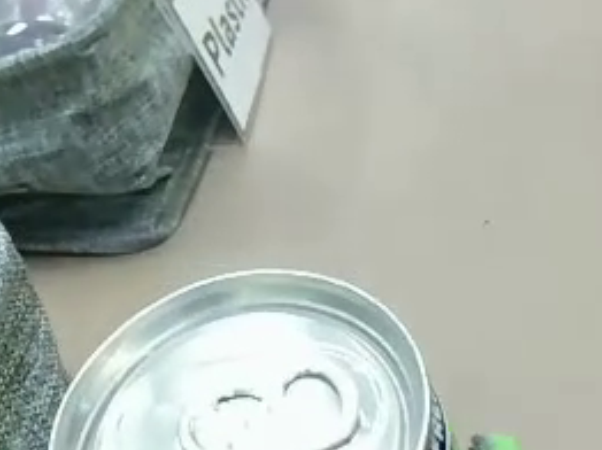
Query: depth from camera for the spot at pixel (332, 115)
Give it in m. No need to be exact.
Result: 0.41 m
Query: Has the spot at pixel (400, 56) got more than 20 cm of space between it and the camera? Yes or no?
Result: Yes
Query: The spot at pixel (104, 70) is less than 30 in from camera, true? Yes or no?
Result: Yes
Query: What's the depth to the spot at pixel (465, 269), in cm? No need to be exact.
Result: 32 cm
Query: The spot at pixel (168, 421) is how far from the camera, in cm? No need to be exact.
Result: 12 cm
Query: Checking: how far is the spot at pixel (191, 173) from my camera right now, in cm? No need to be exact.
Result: 38 cm
